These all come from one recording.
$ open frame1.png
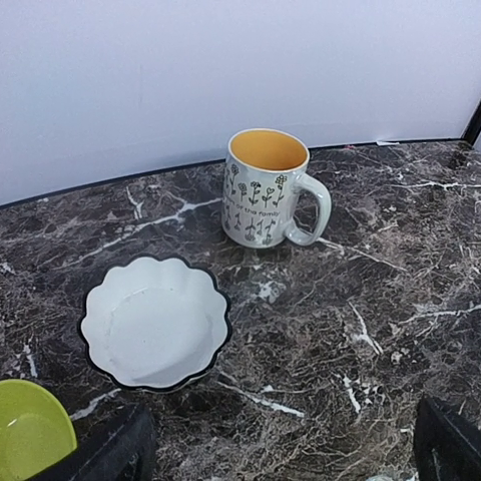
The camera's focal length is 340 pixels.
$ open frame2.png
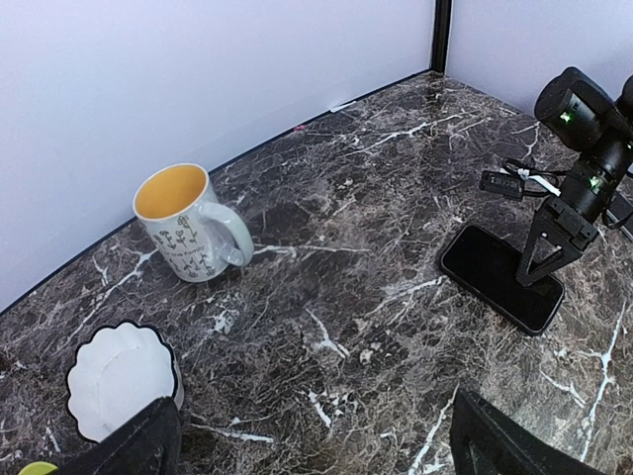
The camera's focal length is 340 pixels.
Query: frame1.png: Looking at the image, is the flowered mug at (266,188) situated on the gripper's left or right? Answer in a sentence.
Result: Horizontally, the flowered mug at (266,188) is offset from the gripper to the left.
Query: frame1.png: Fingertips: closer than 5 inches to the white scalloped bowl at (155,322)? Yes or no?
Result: no
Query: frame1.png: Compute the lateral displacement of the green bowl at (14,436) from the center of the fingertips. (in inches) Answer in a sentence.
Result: Lining my fingers up with the green bowl at (14,436) takes a sideways move of 9.0 inches to the left.
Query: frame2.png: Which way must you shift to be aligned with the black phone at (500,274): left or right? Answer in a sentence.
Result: Compared with the jaws, the black phone at (500,274) is off to the right.
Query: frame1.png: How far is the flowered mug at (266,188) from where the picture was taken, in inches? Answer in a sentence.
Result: The camera is separated from the flowered mug at (266,188) by 13.5 inches.
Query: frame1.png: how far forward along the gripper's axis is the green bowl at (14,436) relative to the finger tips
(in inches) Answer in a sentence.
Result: The forward offset of the green bowl at (14,436) from the gripper's fingertips along the gripper's pointing direction is 2.1 inches.
